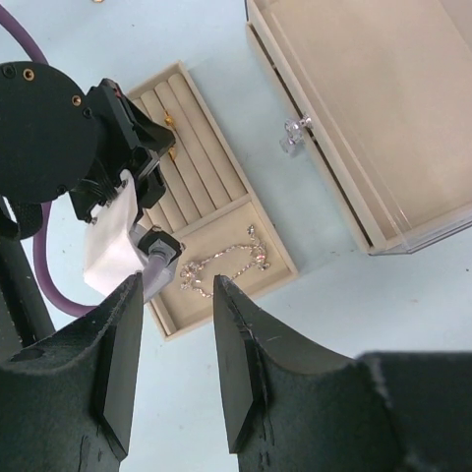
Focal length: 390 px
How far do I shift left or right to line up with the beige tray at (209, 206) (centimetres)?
Right 2.8cm
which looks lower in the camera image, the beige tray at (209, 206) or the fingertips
The fingertips
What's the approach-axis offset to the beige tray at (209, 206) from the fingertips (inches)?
6.5in
